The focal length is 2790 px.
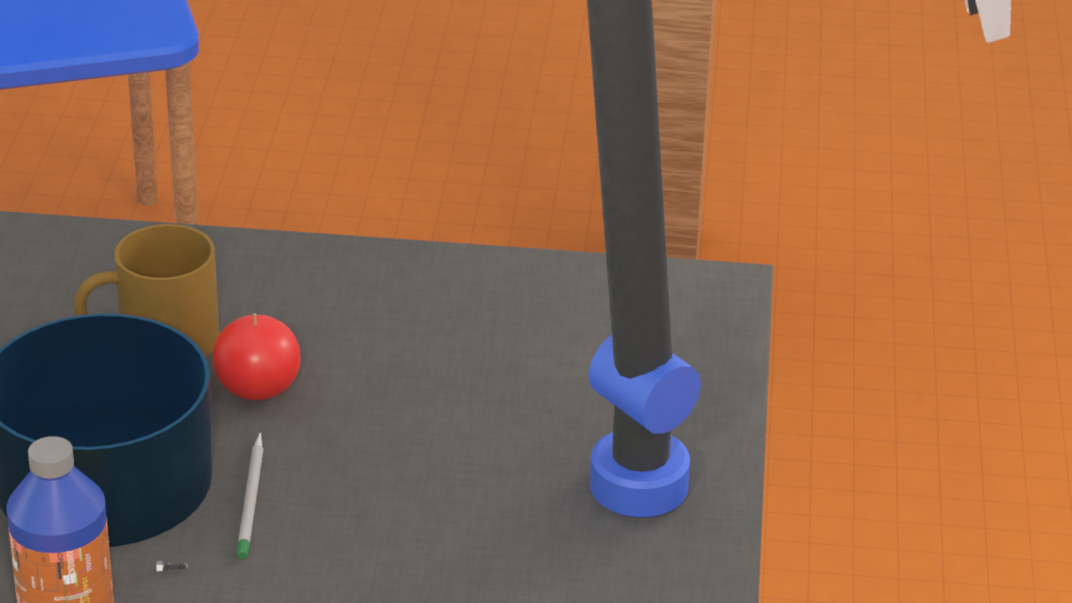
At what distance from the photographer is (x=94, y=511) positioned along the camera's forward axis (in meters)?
1.932

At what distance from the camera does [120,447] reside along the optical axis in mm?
2023

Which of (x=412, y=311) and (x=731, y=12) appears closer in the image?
(x=412, y=311)

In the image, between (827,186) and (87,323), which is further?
(827,186)

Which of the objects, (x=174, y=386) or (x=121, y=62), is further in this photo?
(x=121, y=62)

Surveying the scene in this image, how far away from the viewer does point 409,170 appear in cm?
385.8

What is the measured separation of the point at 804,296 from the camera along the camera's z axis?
11.900 feet

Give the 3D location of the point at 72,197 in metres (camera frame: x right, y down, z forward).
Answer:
(-0.628, -0.141, 3.785)

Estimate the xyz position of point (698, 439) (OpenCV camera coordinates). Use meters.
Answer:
(0.128, 0.108, 2.197)

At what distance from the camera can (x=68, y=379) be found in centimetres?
217.8

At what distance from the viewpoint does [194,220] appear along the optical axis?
3353mm

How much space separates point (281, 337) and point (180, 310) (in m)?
0.092

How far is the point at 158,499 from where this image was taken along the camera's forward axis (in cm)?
207.0

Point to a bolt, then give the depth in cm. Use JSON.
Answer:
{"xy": [169, 566], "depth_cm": 205.2}

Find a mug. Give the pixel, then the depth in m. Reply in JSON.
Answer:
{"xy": [164, 280], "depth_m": 2.212}

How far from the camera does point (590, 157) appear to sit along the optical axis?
3894 mm

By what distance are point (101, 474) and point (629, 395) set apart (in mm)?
390

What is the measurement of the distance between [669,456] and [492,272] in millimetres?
328

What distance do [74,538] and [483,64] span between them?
2.248 meters
